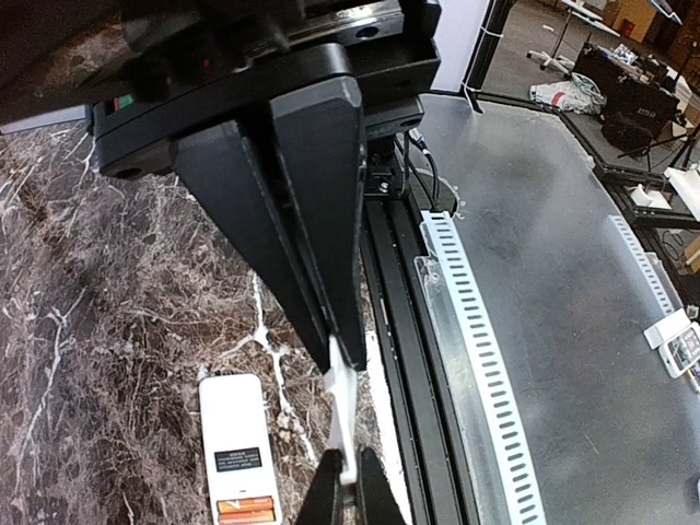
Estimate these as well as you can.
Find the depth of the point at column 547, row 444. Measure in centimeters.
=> approx. 30.4 centimeters
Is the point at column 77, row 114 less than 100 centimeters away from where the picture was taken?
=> yes
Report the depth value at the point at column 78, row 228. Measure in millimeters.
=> approx. 389 millimeters
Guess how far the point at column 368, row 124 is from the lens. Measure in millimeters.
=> approx. 122 millimeters
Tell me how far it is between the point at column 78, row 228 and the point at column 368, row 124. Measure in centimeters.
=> approx. 43.0 centimeters
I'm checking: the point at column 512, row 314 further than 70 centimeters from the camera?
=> no
